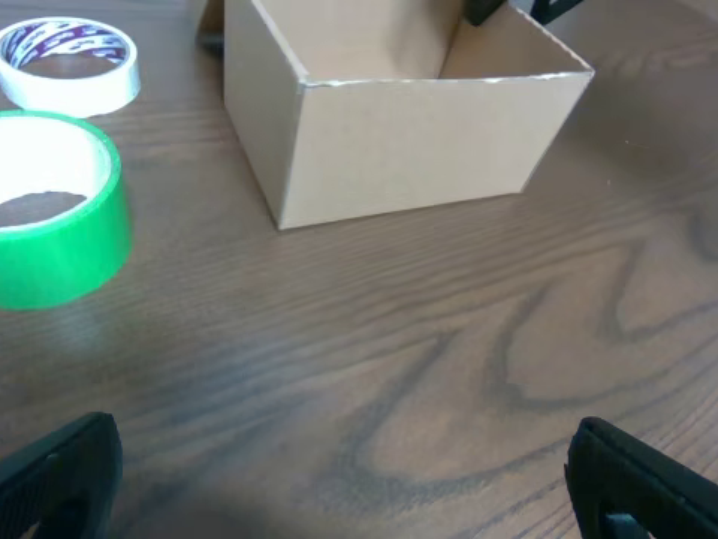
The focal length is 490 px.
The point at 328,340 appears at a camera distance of 28.7 centimetres.
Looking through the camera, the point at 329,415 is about 25.4 centimetres away.
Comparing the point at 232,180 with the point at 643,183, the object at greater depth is the point at 643,183.
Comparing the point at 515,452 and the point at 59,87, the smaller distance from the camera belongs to the point at 515,452.
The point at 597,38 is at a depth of 77.6 centimetres.
